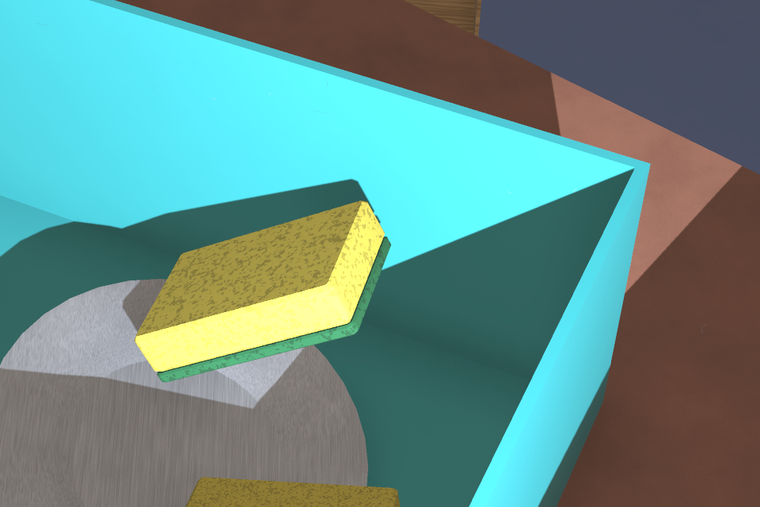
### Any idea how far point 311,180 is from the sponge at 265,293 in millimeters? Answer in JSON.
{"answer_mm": 97}

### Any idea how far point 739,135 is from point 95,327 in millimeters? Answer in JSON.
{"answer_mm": 1624}

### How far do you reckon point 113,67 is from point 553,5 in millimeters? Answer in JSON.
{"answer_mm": 1727}

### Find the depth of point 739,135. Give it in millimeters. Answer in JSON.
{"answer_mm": 2265}

